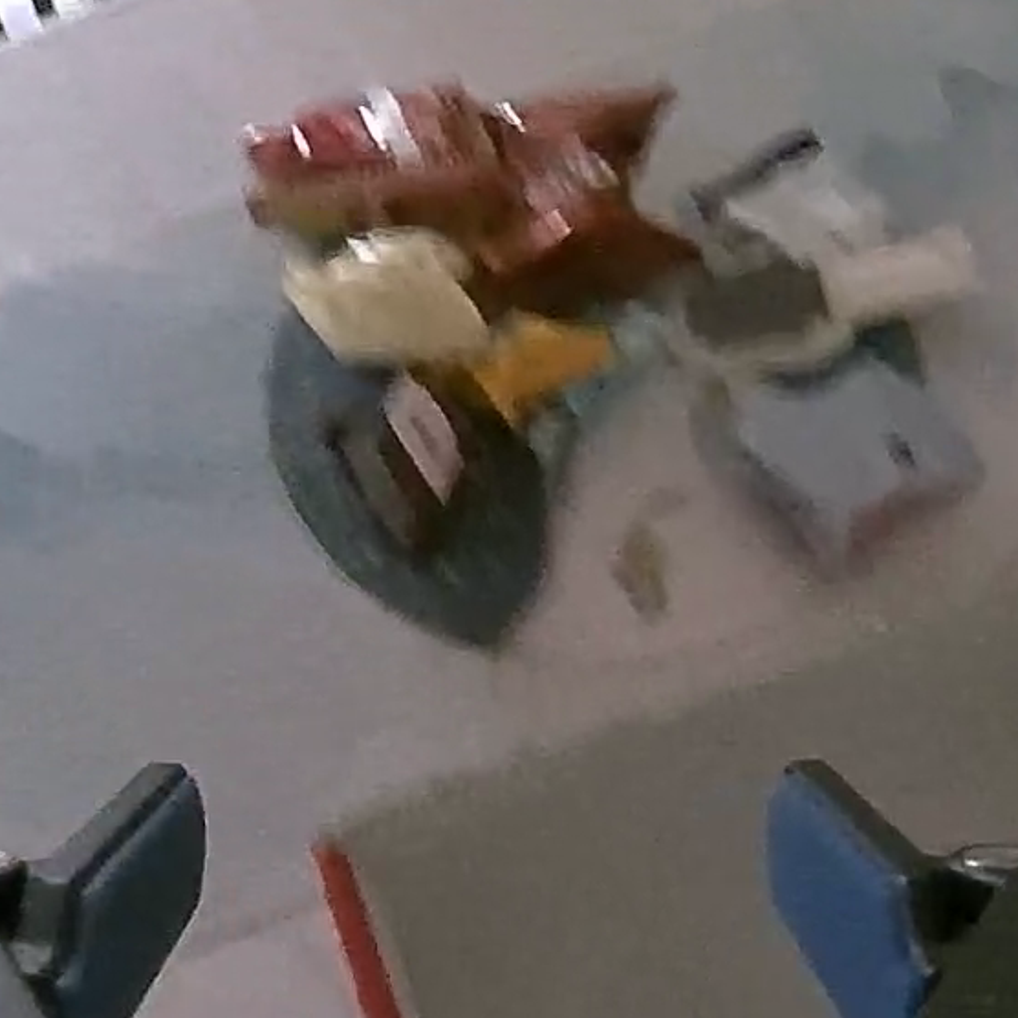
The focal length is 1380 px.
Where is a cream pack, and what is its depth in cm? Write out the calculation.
Position in the image: (387, 299)
Edges: (295, 309), (466, 291)
Apparent size = √((466 - 295)² + (309 - 291)²) = 172 px
Actual size ≈ 6.0 cm
Depth = focal length · actual size / apparent size = 1380 · 6.0 / 172 = 48.1 cm
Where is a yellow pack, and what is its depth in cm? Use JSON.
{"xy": [542, 363], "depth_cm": 48.2}
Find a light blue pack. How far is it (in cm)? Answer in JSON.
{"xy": [844, 464], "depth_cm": 46.0}
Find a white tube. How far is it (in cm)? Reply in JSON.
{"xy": [890, 281], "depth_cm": 49.3}
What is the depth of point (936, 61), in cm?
59.7
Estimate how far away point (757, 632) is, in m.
0.45
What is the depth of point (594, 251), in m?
0.50
